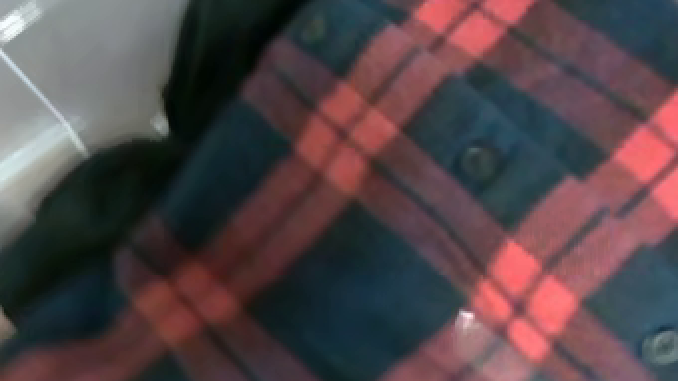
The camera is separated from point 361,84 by 0.226 meters.
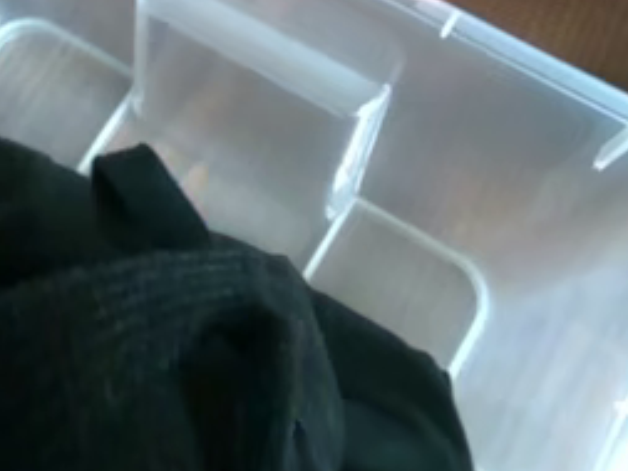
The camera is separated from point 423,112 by 0.279 meters.
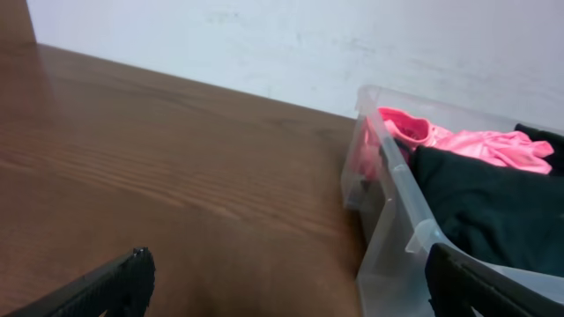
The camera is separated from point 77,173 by 0.319 meters.
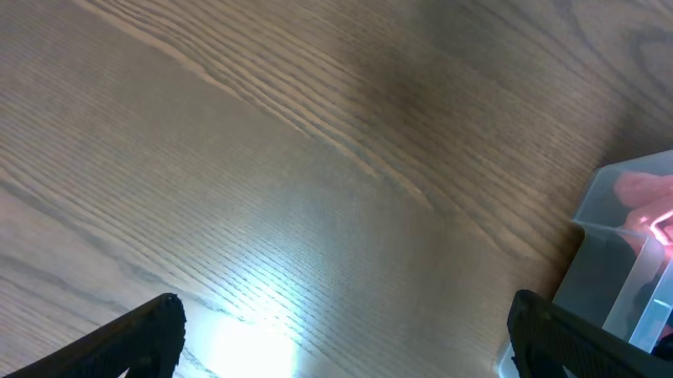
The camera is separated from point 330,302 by 0.332 meters.
